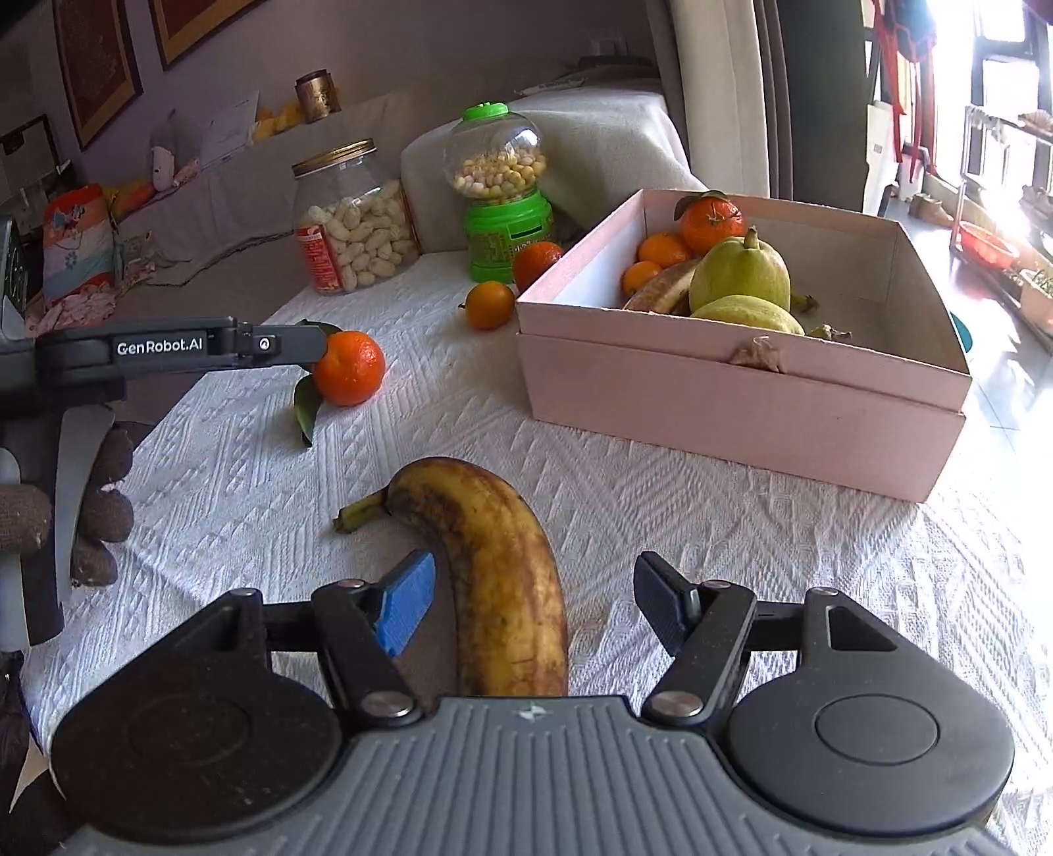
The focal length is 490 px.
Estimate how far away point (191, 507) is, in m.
0.25
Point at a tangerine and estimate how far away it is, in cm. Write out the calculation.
Position in the image: (353, 367)
Opposite edges: (334, 404), (366, 334)
Size in pixels = sqrt((366 - 334)^2 + (404 - 334)^2) = 77 px
Physical size: about 4.5 cm
Distance from the camera = focal length * physical size / size in pixels = 490 * 4.5 / 77 = 28.6 cm
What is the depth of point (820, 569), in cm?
15.8
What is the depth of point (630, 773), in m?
0.04
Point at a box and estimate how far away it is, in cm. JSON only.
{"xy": [868, 414], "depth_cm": 15.5}
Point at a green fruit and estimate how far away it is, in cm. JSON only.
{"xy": [740, 265], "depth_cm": 21.6}
